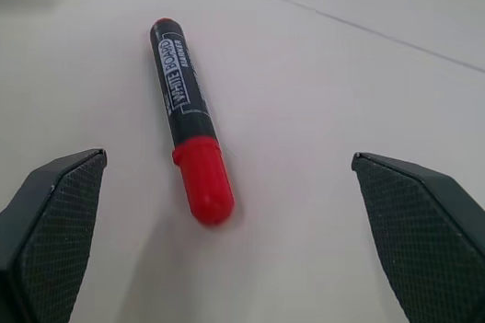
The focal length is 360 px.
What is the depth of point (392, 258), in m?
0.080
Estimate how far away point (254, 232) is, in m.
0.130
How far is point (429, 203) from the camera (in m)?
0.069
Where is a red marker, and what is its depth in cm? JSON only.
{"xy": [196, 152], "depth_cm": 13.5}
